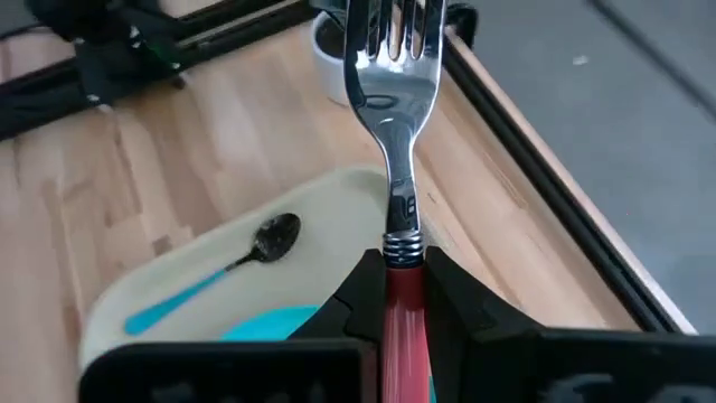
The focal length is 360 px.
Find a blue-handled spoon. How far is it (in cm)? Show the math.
Location: (276, 234)
Opposite edges: (136, 335), (300, 220)
Size in pixels = sqrt((300 - 136)^2 + (335 - 220)^2) = 200 px
True size: about 20.2 cm
Depth = focal length * true size / size in pixels = 360 * 20.2 / 200 = 36.4 cm
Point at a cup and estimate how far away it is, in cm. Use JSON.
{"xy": [327, 33], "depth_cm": 42.8}
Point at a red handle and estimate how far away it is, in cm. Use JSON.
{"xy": [406, 358], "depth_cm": 9.0}
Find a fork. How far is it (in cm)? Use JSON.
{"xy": [392, 72], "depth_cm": 9.7}
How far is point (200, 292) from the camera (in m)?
0.377
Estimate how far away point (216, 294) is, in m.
0.375
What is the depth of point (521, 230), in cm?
38.9
